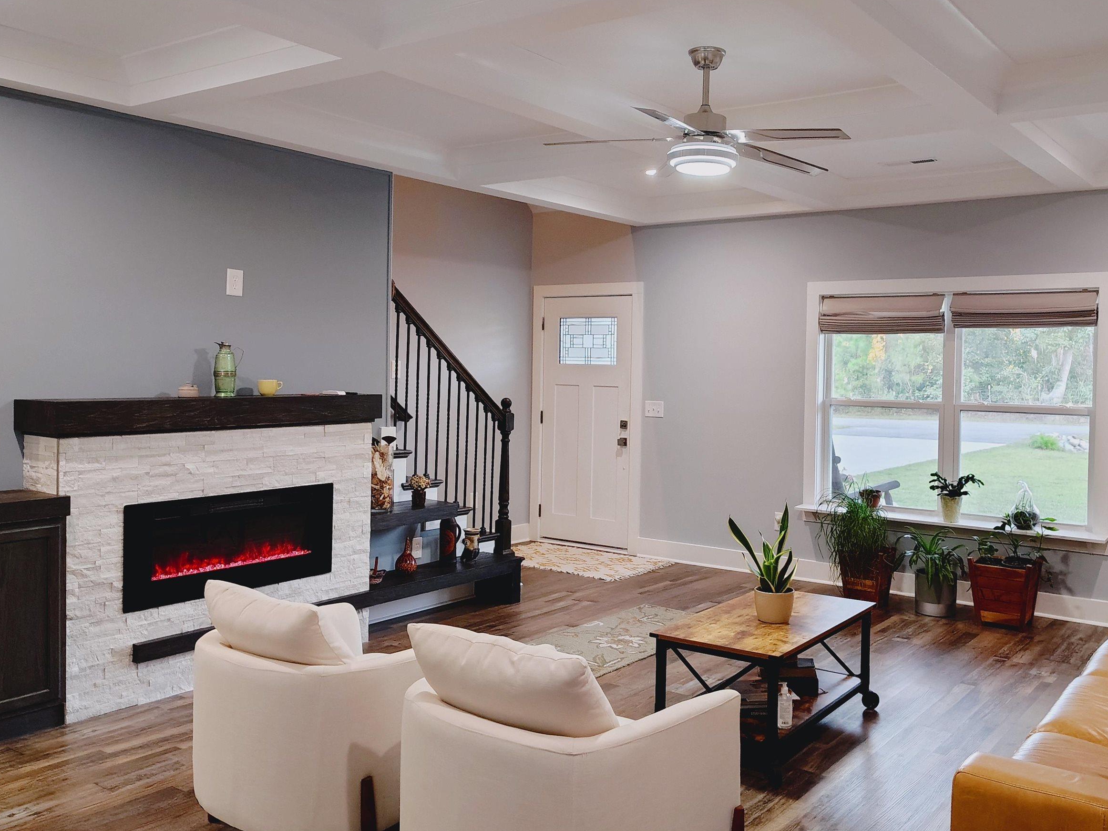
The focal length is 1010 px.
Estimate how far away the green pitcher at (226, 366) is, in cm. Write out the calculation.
Opposite edges: (224, 341), (224, 397)
Physical size ≈ 26.4 cm
Size in the image = 397 − 341 = 56 px
Distance from the camera = focal length × physical size / size in the image = 1010 × 26.4 / 56 = 476.1 cm
